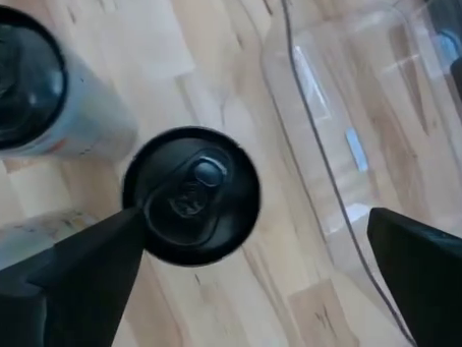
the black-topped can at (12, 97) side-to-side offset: 9.0 centimetres left
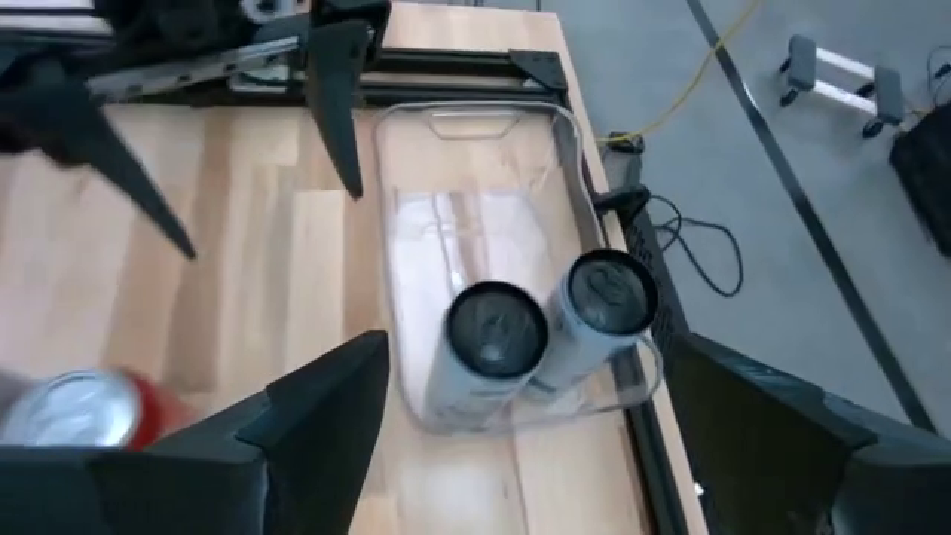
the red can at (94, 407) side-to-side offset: 20.2 centimetres left
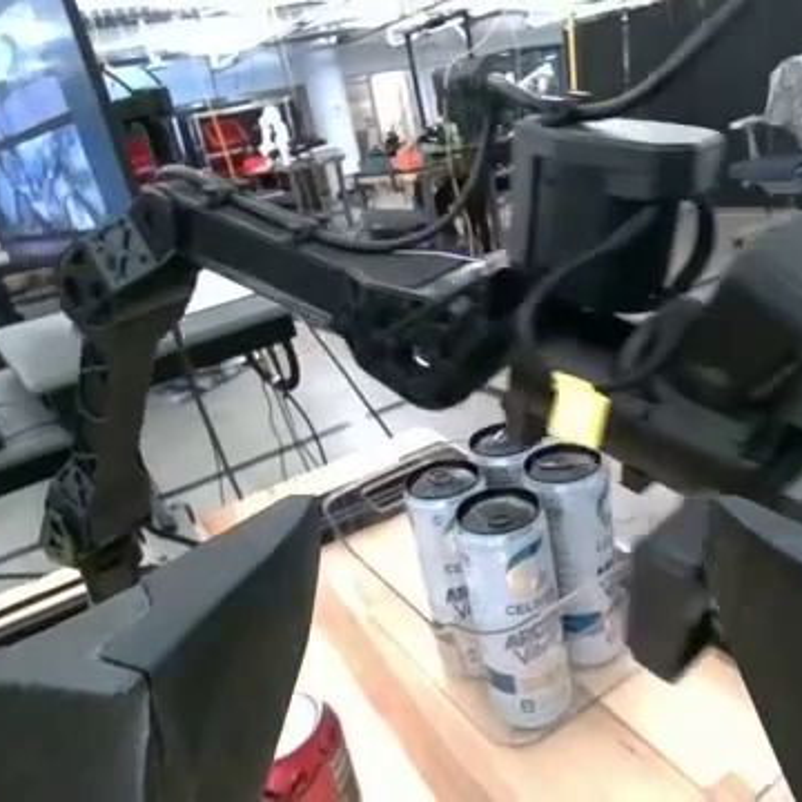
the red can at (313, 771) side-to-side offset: 7.7 centimetres left
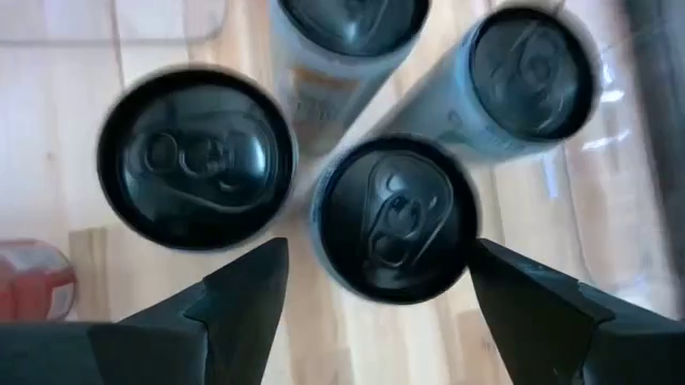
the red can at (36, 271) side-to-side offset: 18.3 centimetres left
